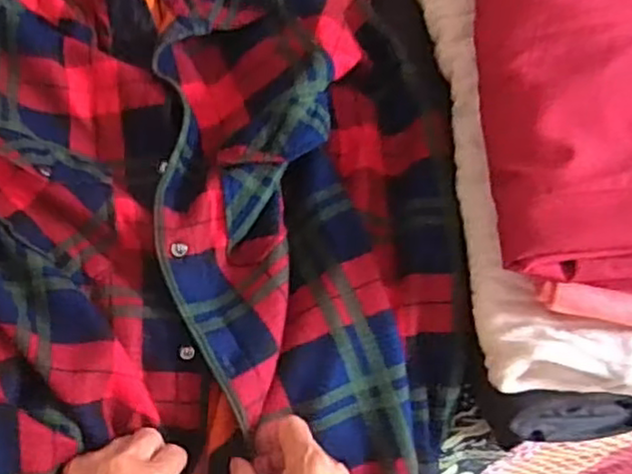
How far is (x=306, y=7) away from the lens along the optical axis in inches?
24.47

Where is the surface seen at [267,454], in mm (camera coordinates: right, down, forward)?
(-35, 156, 479)

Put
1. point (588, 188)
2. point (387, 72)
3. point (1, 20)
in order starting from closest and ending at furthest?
point (588, 188), point (1, 20), point (387, 72)

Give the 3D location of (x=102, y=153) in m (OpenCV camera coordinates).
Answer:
(-0.183, -0.072, 0.573)

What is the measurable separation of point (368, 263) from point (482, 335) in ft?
0.316

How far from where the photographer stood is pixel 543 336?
1.639ft

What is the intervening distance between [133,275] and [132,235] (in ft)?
0.104

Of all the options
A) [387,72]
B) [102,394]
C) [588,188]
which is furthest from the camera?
[387,72]

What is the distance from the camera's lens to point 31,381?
0.439 meters

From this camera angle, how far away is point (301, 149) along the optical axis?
0.549m

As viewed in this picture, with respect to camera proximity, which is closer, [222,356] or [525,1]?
[222,356]

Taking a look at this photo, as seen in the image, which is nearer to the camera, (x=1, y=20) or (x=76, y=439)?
(x=76, y=439)

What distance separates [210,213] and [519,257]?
8.62 inches

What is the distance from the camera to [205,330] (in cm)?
48.7

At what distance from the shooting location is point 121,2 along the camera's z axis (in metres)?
0.619

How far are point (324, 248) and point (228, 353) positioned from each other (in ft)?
0.369

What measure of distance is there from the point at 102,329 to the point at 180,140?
16.9 cm

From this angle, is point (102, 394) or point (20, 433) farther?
point (102, 394)

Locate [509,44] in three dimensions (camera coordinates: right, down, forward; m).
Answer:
(0.137, -0.139, 0.561)

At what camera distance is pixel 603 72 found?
1.770 feet

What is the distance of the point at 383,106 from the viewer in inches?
25.22

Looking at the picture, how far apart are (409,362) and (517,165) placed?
0.156m

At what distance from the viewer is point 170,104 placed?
0.557 metres
